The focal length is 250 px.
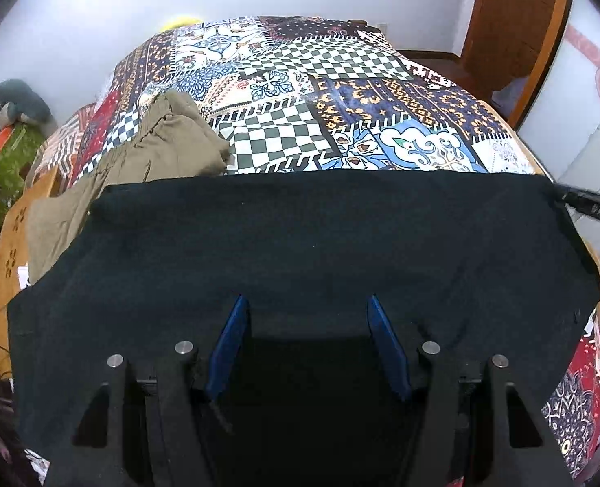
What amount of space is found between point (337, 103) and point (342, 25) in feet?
1.131

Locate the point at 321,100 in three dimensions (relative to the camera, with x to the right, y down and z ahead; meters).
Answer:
(0.024, -0.166, 0.255)

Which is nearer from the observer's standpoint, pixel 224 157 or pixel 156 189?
pixel 156 189

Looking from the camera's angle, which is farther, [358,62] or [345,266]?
[358,62]

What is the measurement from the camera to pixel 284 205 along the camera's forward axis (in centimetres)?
15.3

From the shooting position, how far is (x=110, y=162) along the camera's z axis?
0.250 meters

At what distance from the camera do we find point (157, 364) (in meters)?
0.065

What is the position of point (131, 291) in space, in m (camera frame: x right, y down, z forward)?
(-0.108, 0.031, 0.131)

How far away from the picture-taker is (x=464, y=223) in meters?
0.153

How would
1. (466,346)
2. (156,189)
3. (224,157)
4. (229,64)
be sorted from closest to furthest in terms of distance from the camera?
(466,346)
(156,189)
(224,157)
(229,64)

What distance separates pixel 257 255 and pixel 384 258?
0.074 m

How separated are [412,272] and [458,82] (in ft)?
6.402

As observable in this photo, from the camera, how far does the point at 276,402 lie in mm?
107

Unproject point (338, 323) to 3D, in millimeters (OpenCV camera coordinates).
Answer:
(20, 42, 125)

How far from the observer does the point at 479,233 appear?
150 mm

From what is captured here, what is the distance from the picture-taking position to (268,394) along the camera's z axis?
109 mm

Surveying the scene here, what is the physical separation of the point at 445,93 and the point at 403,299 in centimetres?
34.7

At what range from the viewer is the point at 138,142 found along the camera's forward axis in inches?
9.30

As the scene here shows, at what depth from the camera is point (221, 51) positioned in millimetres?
377

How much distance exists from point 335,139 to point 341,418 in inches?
8.98

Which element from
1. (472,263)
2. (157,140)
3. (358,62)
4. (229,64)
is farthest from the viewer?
(358,62)

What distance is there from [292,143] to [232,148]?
0.190 feet

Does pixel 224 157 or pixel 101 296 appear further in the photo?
pixel 224 157
